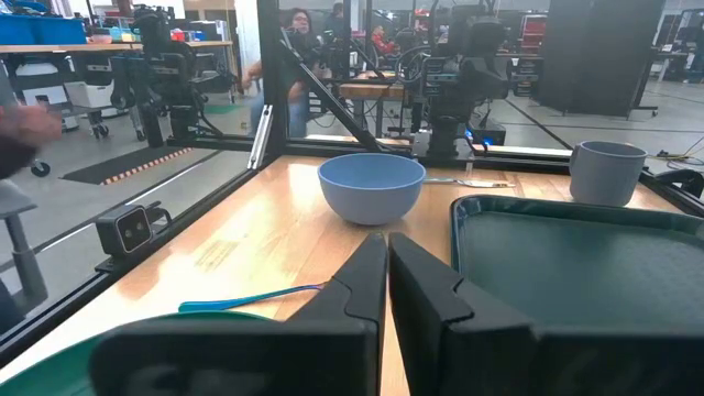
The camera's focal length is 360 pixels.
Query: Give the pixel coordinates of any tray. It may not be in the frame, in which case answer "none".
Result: (582, 264)
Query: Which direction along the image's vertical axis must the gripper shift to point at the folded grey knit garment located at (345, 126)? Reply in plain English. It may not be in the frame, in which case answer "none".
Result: none
